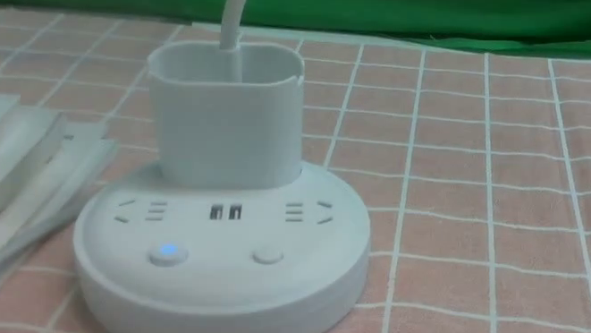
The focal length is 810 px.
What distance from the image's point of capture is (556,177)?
46.3cm

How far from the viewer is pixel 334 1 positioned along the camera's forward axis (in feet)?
2.184

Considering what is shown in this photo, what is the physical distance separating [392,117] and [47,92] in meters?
0.222

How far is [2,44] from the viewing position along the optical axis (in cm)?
61.1

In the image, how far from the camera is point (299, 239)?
361 millimetres

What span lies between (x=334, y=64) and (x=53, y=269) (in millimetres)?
277

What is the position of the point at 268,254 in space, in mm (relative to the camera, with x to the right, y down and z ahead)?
(-12, 38, 350)

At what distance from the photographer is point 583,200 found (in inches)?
17.39

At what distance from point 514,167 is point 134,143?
22.5cm

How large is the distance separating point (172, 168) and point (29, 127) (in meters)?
0.091

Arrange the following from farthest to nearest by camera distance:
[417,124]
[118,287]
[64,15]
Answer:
[64,15] → [417,124] → [118,287]

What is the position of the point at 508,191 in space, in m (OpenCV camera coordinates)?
(0.120, 0.014, 0.449)

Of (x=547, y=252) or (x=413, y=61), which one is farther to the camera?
(x=413, y=61)

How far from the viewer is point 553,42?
636mm

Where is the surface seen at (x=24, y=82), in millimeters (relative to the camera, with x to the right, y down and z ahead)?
(-175, -54, 557)

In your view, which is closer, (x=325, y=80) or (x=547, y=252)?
(x=547, y=252)

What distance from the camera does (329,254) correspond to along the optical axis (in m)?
0.354

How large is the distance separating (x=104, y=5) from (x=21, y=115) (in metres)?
0.245

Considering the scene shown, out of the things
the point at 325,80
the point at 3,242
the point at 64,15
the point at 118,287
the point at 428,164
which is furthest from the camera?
the point at 64,15

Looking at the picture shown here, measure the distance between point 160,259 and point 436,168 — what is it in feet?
0.623

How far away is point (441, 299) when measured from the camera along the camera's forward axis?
37.0 centimetres

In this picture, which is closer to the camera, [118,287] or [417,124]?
[118,287]

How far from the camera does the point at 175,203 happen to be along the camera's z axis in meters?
0.386
